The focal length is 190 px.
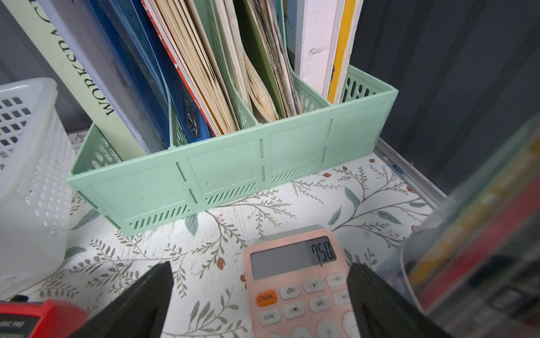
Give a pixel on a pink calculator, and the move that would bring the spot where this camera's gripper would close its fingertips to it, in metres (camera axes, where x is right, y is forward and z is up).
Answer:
(295, 280), offset (0.028, 0.070, -0.042)

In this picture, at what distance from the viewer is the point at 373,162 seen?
0.272 m

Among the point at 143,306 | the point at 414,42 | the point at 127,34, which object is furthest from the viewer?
the point at 414,42

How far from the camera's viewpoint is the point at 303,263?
17.4cm

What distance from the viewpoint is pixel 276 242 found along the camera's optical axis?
0.187 metres

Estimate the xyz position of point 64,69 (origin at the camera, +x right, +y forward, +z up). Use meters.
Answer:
(-0.184, 0.176, 0.085)

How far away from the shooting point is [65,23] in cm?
12.2

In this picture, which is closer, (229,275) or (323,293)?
(323,293)

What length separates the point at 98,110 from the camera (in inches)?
7.82

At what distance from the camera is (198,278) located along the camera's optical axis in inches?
7.19

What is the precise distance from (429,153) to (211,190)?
1.008 ft

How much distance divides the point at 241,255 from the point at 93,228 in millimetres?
179

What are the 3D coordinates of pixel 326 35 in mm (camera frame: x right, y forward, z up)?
(78, 230, 148)

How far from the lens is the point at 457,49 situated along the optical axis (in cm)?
21.5

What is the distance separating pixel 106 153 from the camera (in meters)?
0.207

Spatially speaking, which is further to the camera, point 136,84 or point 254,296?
point 136,84

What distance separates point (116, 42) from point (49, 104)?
4.95 inches

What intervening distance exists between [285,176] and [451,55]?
0.235 m
